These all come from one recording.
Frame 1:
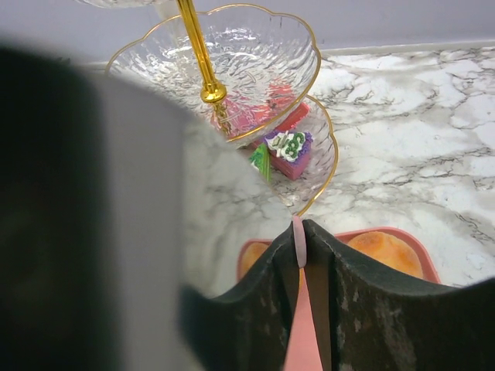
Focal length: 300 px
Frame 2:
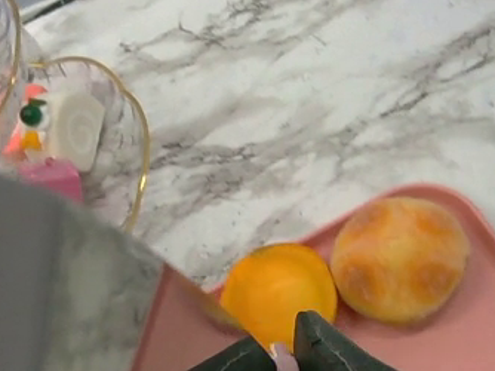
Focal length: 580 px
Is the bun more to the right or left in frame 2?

right

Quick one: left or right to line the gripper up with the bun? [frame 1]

right

